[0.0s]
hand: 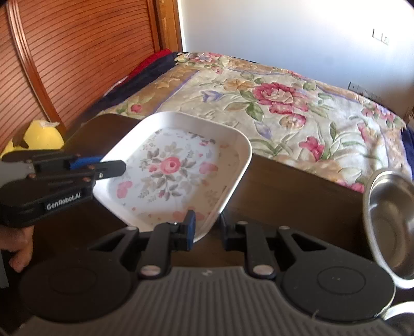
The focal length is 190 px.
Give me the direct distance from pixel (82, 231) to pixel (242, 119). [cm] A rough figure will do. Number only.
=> 63
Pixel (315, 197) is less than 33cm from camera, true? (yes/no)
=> yes
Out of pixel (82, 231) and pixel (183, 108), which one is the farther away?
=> pixel (183, 108)
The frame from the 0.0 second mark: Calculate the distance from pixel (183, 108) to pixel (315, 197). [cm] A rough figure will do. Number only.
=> 64
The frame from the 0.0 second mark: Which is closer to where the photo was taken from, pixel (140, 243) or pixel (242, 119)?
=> pixel (140, 243)
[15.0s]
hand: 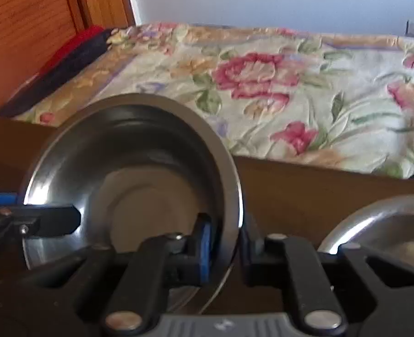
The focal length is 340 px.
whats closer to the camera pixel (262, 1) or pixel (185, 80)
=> pixel (185, 80)
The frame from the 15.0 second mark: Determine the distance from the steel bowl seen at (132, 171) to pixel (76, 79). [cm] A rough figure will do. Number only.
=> 97
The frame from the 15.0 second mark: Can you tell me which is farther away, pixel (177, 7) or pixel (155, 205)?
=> pixel (177, 7)
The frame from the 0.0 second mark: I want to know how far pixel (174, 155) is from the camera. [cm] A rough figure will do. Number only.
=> 19
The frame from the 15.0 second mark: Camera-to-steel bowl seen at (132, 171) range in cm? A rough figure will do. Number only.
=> 18
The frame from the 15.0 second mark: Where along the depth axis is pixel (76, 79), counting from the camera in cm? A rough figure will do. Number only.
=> 102
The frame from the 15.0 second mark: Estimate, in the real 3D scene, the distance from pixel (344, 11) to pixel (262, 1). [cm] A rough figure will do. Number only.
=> 48
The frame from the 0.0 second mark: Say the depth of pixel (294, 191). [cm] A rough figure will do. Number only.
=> 18
